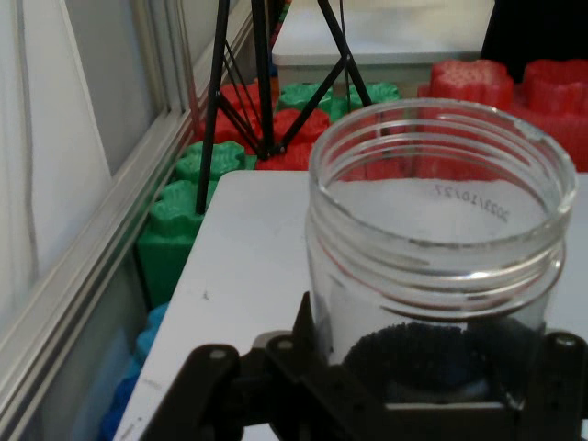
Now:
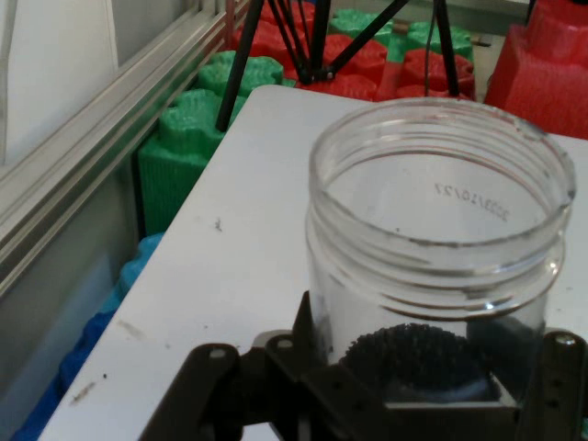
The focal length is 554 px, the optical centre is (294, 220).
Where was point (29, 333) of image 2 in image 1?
[72, 404]
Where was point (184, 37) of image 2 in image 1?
[159, 139]
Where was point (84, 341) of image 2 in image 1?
[117, 403]
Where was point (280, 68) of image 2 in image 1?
[242, 149]
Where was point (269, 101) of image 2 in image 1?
[234, 185]
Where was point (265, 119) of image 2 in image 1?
[233, 202]
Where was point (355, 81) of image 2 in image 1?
[304, 149]
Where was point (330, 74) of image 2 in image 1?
[282, 149]
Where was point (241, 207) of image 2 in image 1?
[221, 278]
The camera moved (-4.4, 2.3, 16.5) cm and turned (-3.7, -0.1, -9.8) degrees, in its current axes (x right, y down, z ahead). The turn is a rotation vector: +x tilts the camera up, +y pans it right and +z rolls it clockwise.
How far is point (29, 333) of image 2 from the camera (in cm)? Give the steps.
Same point in image 1: (72, 404)
Lens distortion: small
Corrected for the turn = (72, 404) rotated by (3.7, 0.1, 9.8) degrees = (52, 326)
Parallax in x = 52 − 29 = 23 px
Pixels from centre = 52 − 294 = -242 px
Depth = (focal length × move right − pixels from centre × move ahead) ÷ parallax = (554 × (-4.4) − (-242) × 16.5) ÷ 23 = (-2437.6 − (-3993)) ÷ 23 = 1555.4 ÷ 23 = 67.6 cm
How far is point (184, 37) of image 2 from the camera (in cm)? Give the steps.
Same point in image 1: (159, 139)
Lens distortion: small
Corrected for the turn = (159, 139) rotated by (3.7, 0.1, 9.8) degrees = (177, 80)
Parallax in y = 80 − 37 = 43 px
Pixels from centre = 80 − 220 = -140 px
Depth = (focal length × move down − pixels from centre × move ahead) ÷ parallax = (554 × 2.3 − (-140) × 16.5) ÷ 43 = (1274.2 − (-2310)) ÷ 43 = 3584.2 ÷ 43 = 83.4 cm
